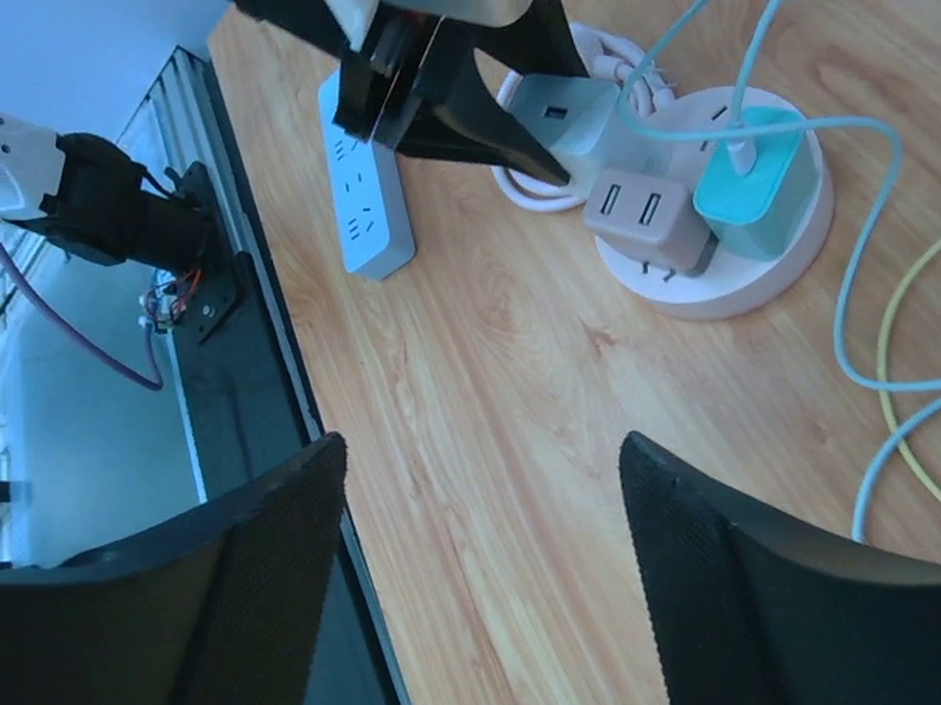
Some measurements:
**How far left or right of the fingertips is the teal plug at (752,209)?
A. left: 9.1 cm
B. right: 9.1 cm**
B.

**In this picture, the socket at (366,186) is left of the gripper or right?
A. left
B. right**
A.

**what's the forward distance to the teal plug at (752,209) from the fingertips along the approach axis
A. 29.4 cm
B. 9.2 cm
C. 52.4 cm
D. 16.4 cm**
B.

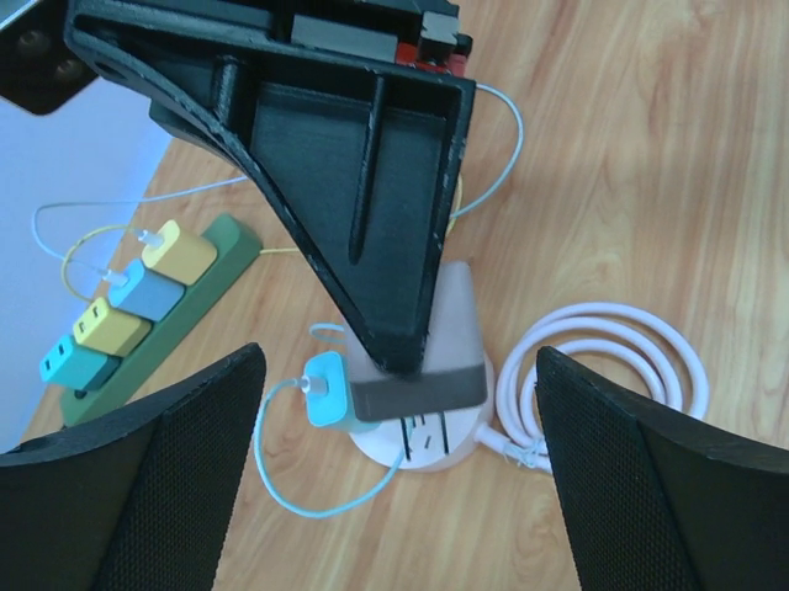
**How far left or right of the fingertips is the teal plug at (324,384)?
A. right: 4.4 cm
B. left: 4.4 cm**
B.

**In this picture, the teal charger at (72,366) is left of the gripper or right?
A. right
B. left**
B.

**what's the forward distance to the teal charger at (72,366) from the fingertips along the approach axis
A. 13.7 cm
B. 27.0 cm**
A.

